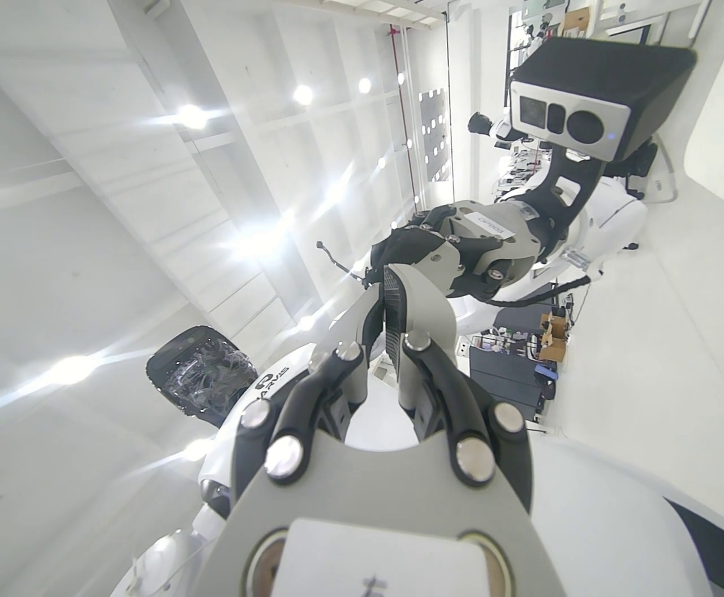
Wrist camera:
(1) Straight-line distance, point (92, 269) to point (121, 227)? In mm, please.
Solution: 588 mm
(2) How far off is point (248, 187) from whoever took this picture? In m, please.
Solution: 4.423 m
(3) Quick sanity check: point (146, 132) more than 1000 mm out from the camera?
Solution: yes
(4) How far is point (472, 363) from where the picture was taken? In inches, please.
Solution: 186.4 in
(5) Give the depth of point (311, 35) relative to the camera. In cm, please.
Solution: 462.5 cm
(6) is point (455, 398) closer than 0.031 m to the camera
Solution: no
